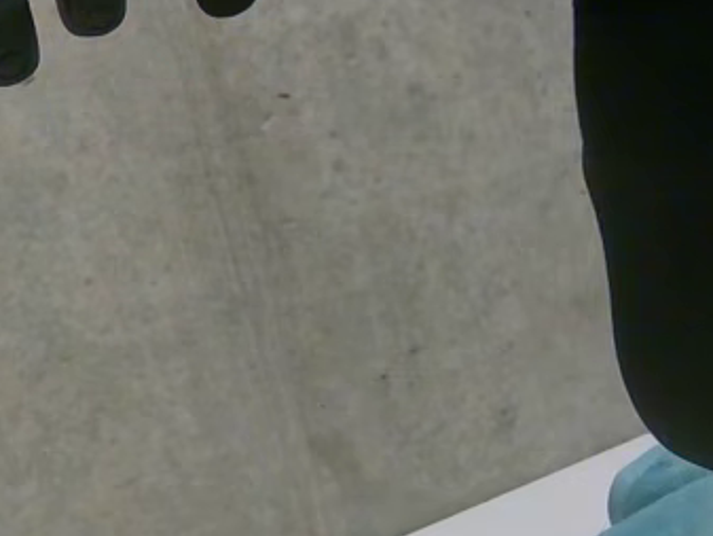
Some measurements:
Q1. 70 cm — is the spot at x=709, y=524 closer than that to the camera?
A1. Yes.

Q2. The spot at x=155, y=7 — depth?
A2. 70 cm.

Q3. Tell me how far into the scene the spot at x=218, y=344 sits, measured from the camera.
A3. 72 cm.

